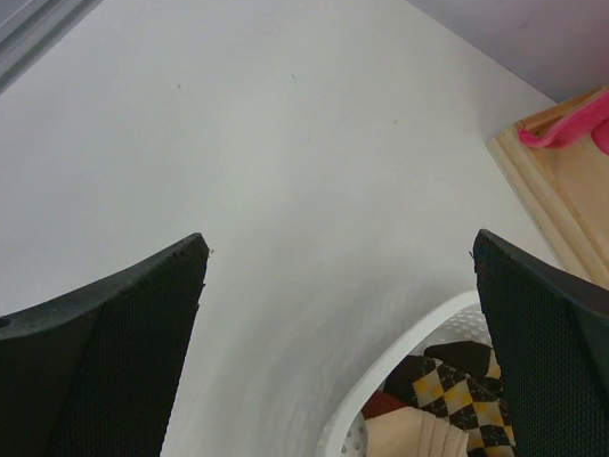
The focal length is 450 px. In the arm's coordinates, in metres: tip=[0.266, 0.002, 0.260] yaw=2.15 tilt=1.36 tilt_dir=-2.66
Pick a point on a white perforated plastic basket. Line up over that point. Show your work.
White perforated plastic basket: pixel (337, 439)
Where the gripper would land: (212, 338)
Error right in the picture ≈ 0.073 m
Error up in the picture ≈ -0.069 m
Picture right, in the arm's axes = (cos(yaw), sin(yaw)) = (cos(2.15), sin(2.15)) = (-0.547, 0.837)
Picture up, in the arm's axes = (-sin(yaw), cos(yaw)) = (-0.837, -0.547)
Move = error right · picture right + error up · picture up = 0.073 · (-0.547, 0.837) + (-0.069) · (-0.837, -0.547) = (0.018, 0.099) m
Target = tip + move = (0.266, 0.002) + (0.018, 0.099) = (0.284, 0.101) m
Length of the move = √(0.018² + 0.099²) = 0.101 m
Lined up before the move (within 0.02 m)? 0.101 ≥ 0.02, so no
